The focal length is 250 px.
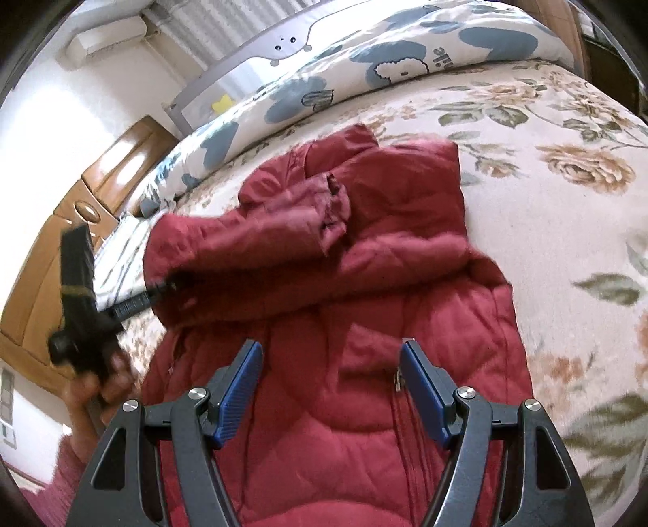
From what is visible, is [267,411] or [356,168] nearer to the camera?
[267,411]

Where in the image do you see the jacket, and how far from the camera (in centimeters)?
[364, 405], 16.2 centimeters

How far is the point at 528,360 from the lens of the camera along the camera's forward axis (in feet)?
0.455

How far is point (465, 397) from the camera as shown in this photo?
70 millimetres

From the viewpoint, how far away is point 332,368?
0.620 feet

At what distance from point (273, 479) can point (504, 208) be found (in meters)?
0.343

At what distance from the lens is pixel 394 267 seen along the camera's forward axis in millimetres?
195

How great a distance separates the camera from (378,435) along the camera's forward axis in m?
0.147

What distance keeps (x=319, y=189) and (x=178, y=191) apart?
1006 millimetres

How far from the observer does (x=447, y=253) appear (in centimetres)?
18.5

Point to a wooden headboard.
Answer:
(60, 226)

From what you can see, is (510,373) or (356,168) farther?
(356,168)

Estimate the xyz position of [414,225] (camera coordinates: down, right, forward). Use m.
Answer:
(-0.049, 0.079, 0.218)

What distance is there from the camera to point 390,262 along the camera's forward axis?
19.6cm

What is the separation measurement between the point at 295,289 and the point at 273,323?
0.159 ft

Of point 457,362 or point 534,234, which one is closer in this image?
point 457,362

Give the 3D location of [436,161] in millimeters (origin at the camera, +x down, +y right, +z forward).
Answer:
(-119, 110, 218)

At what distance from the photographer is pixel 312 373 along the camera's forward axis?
19.6 centimetres

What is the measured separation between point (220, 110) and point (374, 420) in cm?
181.1
